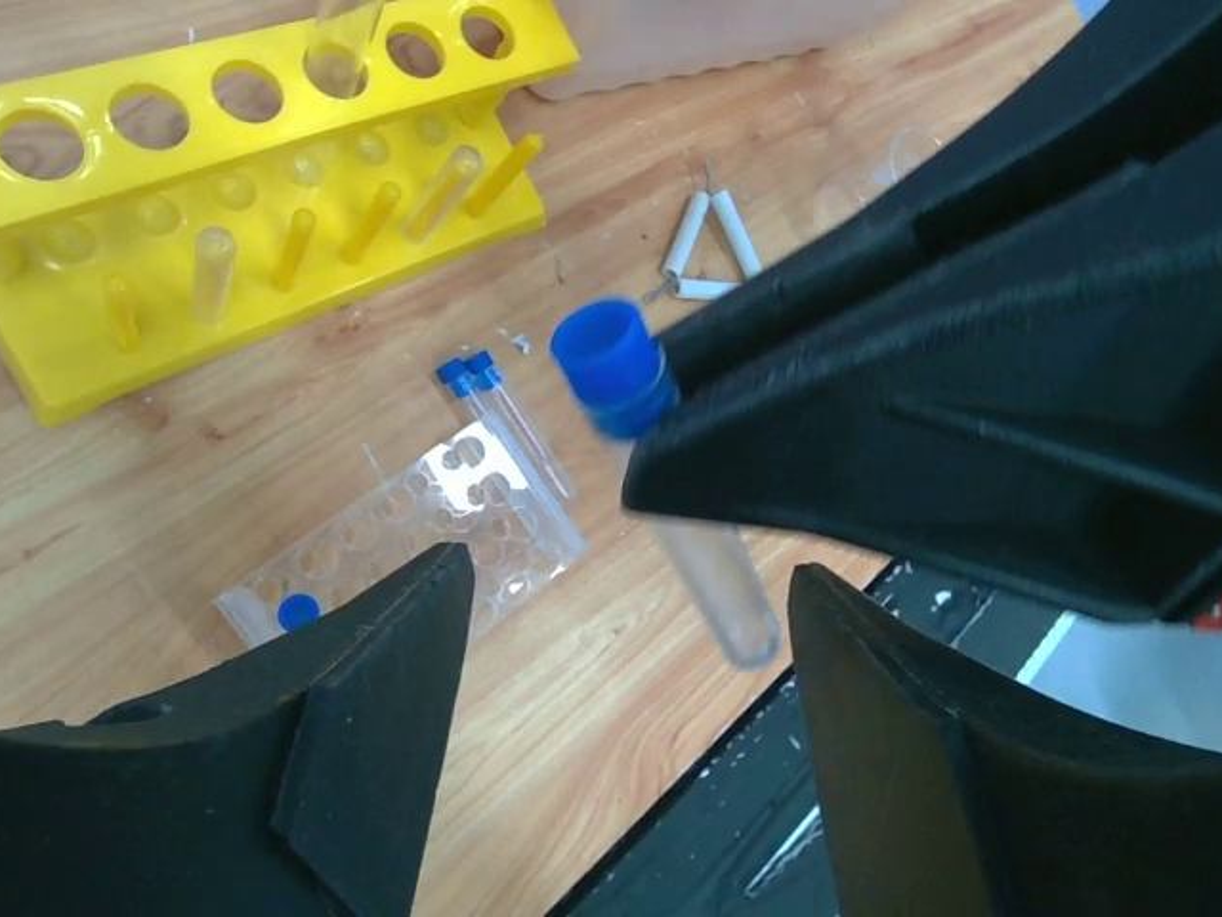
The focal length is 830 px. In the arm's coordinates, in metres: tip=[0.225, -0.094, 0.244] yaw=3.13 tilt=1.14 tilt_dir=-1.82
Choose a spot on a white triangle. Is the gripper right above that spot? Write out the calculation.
White triangle: at (707, 245)
Where the gripper would land: (625, 569)
Gap right in the picture ≈ 0.166 m
Gap up in the picture ≈ 0.209 m
Picture right, in the arm's axes = (cos(yaw), sin(yaw)) = (cos(3.13), sin(3.13)) = (-1.000, 0.012)
Picture up, in the arm's axes = (-sin(yaw), cos(yaw)) = (-0.012, -1.000)
Move = gap right × picture right + gap up × picture up = 0.166 × (-1.000, 0.012) + 0.209 × (-0.012, -1.000) = (-0.169, -0.207) m
New position = tip + move = (0.225, -0.094) + (-0.169, -0.207) = (0.056, -0.301) m
Length of the move = √((-0.169)² + (-0.207)²) = 0.267 m
Lined up (within 0.02 m)? 0.267 ≥ 0.02, so no
